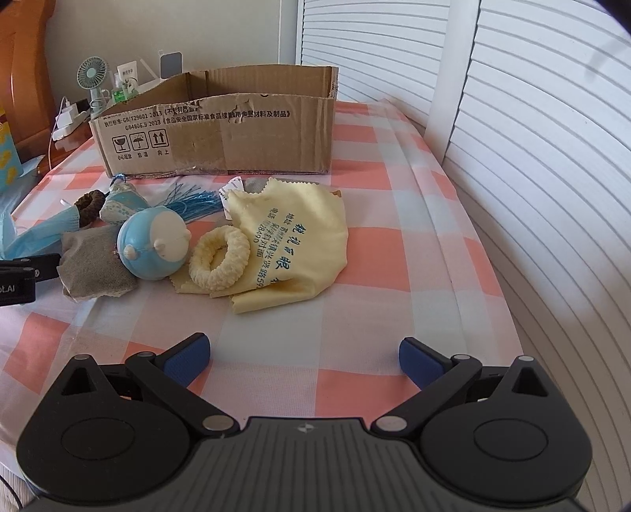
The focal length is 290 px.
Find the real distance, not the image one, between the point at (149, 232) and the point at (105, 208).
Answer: Around 3 in.
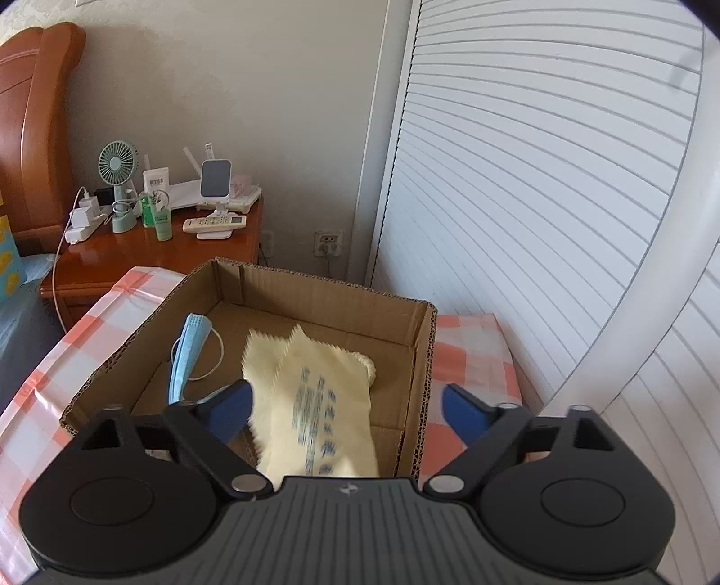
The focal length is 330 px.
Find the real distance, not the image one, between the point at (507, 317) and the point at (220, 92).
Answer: Around 32 in.
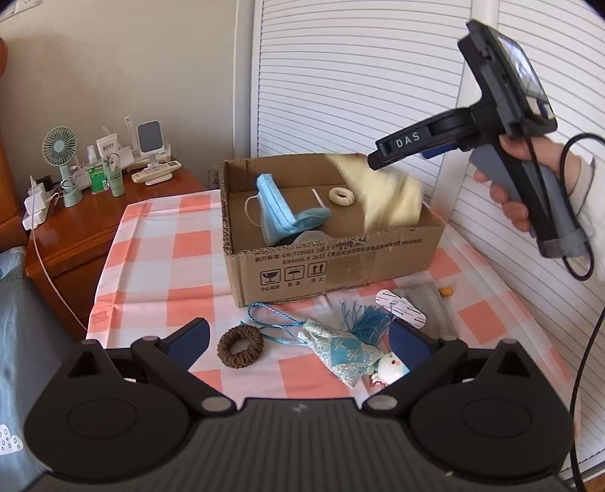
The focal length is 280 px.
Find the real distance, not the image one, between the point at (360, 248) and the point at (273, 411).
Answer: Around 10 in.
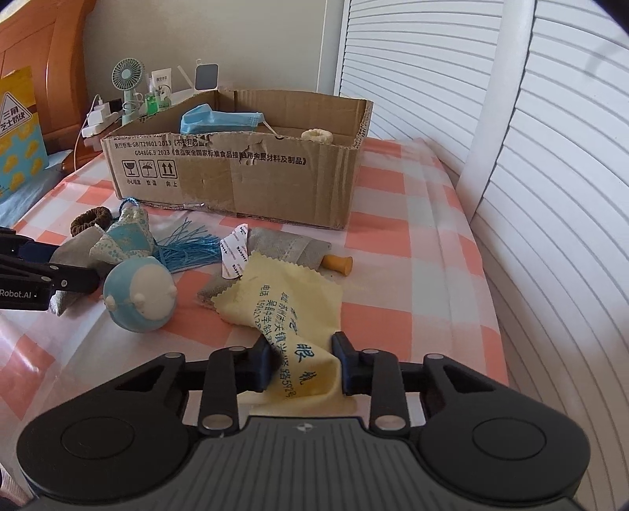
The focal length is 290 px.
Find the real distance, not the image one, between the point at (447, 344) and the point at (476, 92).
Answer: Around 15 in.
